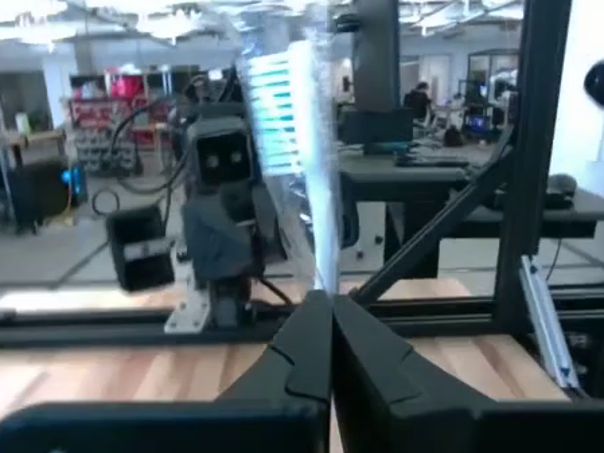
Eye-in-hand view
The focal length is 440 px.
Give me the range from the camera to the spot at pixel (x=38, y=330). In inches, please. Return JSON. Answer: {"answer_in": 22.4}
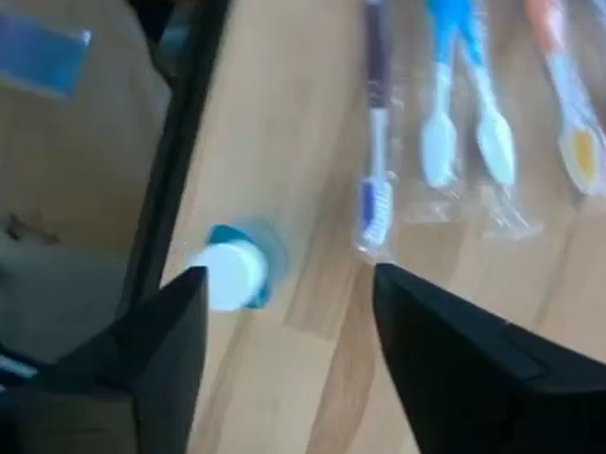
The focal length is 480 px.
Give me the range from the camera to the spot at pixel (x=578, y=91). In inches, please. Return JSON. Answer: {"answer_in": 8.6}
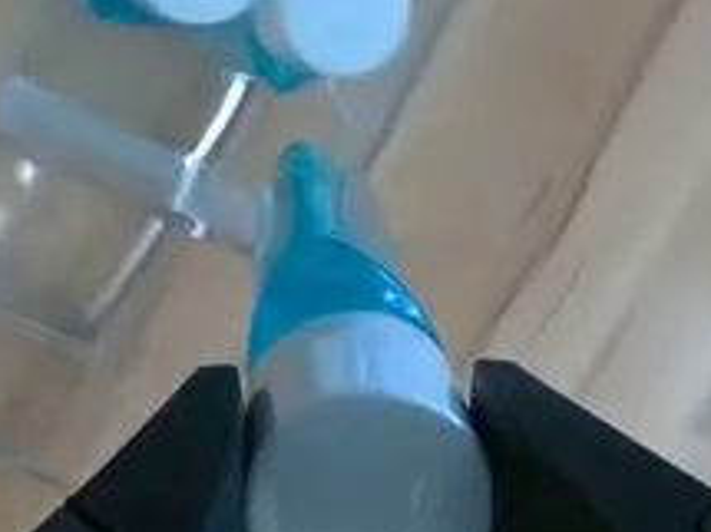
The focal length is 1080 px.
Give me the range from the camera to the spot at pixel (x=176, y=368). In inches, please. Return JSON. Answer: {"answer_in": 11.4}
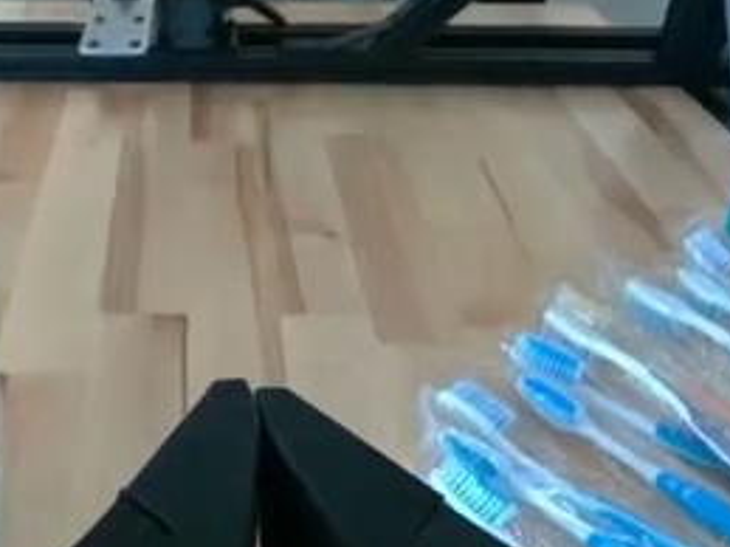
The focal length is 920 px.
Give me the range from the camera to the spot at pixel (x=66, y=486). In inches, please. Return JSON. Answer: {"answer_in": 13.3}
